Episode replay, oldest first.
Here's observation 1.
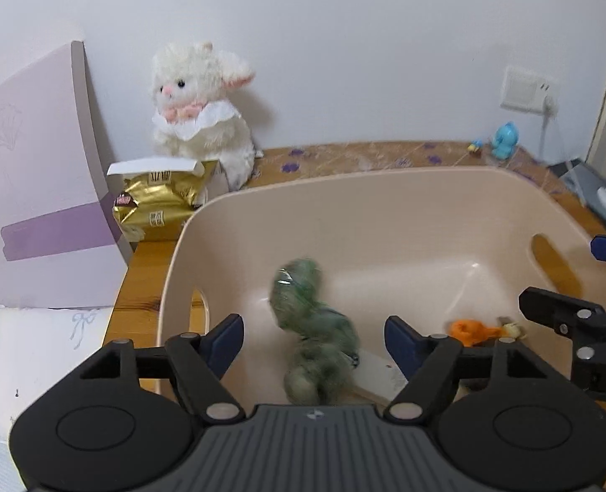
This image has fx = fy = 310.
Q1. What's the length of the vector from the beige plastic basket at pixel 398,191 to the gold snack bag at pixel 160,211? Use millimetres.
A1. 274

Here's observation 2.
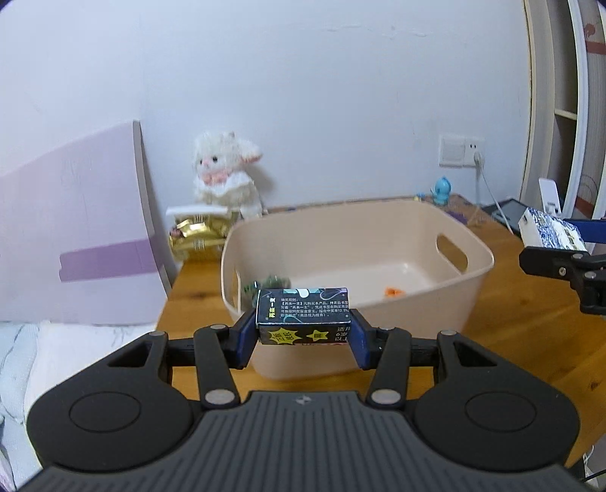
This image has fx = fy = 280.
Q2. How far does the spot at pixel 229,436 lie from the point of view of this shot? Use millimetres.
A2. 46

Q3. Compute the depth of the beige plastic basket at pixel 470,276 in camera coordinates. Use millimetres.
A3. 242

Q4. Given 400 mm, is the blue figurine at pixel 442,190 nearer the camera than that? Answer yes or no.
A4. No

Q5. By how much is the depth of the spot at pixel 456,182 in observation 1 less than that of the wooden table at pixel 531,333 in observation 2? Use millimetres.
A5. 44

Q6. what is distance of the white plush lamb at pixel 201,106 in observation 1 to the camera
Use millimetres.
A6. 382

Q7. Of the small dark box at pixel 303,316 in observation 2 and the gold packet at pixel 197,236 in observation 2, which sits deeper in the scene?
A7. gold packet

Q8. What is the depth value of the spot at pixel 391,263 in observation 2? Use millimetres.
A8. 454

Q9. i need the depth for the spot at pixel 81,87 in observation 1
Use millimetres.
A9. 373

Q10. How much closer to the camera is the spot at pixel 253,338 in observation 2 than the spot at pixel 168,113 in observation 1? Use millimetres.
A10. 253

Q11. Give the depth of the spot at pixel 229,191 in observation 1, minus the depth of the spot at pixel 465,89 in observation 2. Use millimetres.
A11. -180

